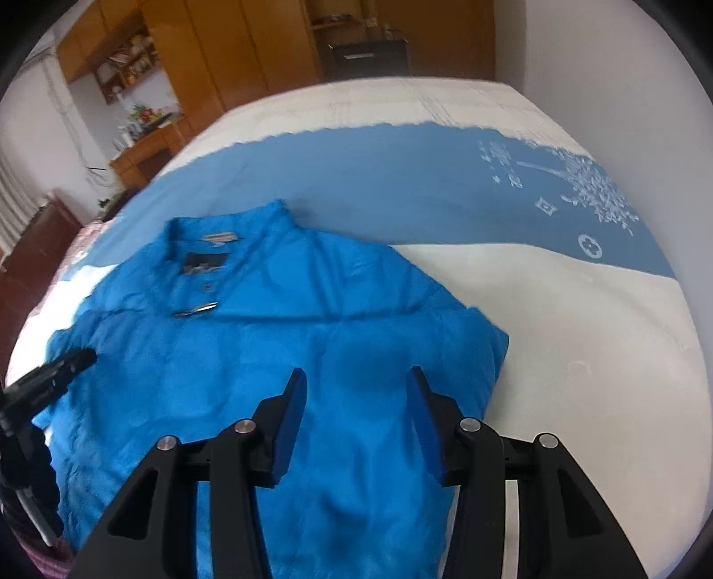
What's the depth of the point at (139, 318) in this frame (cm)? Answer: In this image, the depth of the point at (139, 318) is roughly 18.8 centimeters.
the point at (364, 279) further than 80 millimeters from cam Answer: yes
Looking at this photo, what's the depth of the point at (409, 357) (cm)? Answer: In camera coordinates, the point at (409, 357) has a depth of 12.9 centimeters.
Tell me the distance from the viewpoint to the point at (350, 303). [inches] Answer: In camera coordinates, the point at (350, 303) has a depth of 6.7 inches.
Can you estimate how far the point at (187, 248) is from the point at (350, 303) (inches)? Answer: Measured in 3D, the distance from the point at (350, 303) to the point at (187, 248) is 7.6 inches.
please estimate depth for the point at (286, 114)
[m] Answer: The z-distance from the camera to the point at (286, 114) is 0.482 meters.
